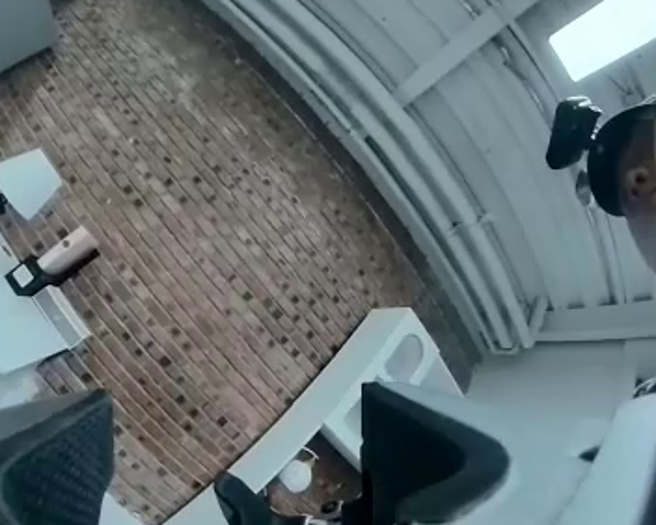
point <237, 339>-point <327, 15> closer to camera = point <237, 339>
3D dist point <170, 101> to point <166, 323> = 112cm
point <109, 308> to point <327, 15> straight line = 206cm
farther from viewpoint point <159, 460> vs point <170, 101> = point <170, 101>
